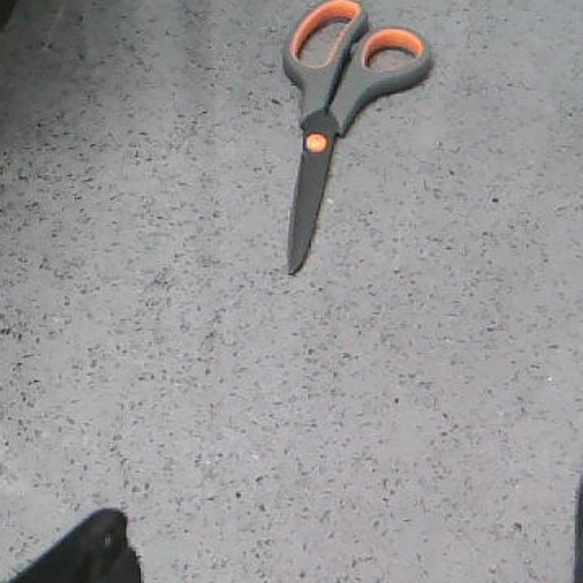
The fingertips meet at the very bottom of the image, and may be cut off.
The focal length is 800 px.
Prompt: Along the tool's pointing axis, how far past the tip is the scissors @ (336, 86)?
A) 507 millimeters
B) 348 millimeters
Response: B

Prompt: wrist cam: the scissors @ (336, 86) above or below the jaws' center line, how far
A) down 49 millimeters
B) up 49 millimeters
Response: B

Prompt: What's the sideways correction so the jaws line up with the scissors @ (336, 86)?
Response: Left 11 millimeters.

